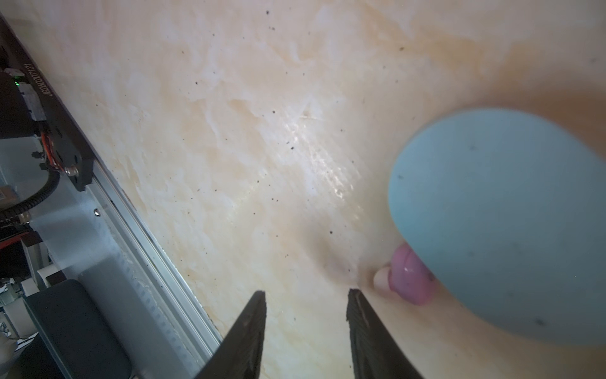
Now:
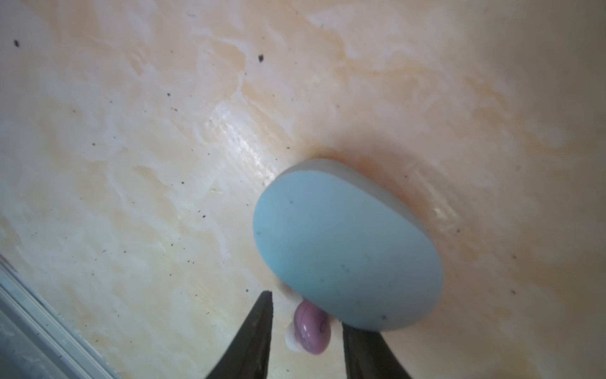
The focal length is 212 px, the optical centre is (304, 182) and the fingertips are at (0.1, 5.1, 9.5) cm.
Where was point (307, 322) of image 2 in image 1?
[411, 267]
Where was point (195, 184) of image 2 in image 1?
[286, 112]
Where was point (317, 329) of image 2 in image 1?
[424, 280]
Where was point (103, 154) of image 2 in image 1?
[204, 92]
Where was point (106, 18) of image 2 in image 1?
out of view
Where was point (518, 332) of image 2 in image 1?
out of view
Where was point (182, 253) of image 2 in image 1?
[267, 190]
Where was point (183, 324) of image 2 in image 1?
[262, 265]
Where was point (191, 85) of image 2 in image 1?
out of view
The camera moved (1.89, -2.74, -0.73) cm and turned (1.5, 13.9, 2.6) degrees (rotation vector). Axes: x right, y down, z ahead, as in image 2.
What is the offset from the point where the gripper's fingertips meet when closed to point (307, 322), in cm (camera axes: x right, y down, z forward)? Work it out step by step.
In image 1: (411, 267)
Lens distortion: small
With the camera's turn undone = (411, 267) rotated by (-1.5, -13.9, -2.6) degrees = (357, 262)
Shift in y = 262 - 322 = -60 px
Pixels from centre = 262 - 182 = 80 px
Depth = (focal length · move down - pixels from centre · move ahead) / shift = (212 · (-2.74) - 80 · (-0.73)) / (-60) = (-580.88 - (-58.4)) / (-60) = -522.48 / (-60) = 8.7 cm
Right of the camera ≈ 0.1 cm
Down from the camera ≈ 5.4 cm
From the fingertips = (right, down, depth) - fingertips = (0.1, 5.4, 8.7) - (0.1, 5.1, 9.5) = (0.0, 0.3, -0.8) cm
Is that point where the fingertips would close? yes
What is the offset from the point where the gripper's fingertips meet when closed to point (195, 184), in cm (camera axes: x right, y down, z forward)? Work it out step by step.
In image 1: (286, 112)
Lens distortion: small
With the camera's turn undone = (286, 112) rotated by (-1.5, -13.9, -2.6) degrees = (229, 117)
Shift in y = 117 - 184 = -67 px
Pixels from centre = 117 - 182 = -65 px
Depth = (focal length · move down - pixels from centre · move ahead) / shift = (212 · (-2.74) - (-65) · (-0.73)) / (-67) = (-580.88 - 47.45) / (-67) = -628.33 / (-67) = 9.4 cm
Right of the camera = (x - centre x) · depth / focal length = (195 - 304) · 9.4 / 212 = -4.8 cm
Down from the camera = (y - centre y) · depth / focal length = (184 - 182) · 9.4 / 212 = 0.1 cm
From the fingertips = (right, down, depth) - fingertips = (-4.8, 0.1, 9.4) - (0.1, 5.1, 9.5) = (-4.9, -5.0, -0.1) cm
Is that point where the fingertips would close? no
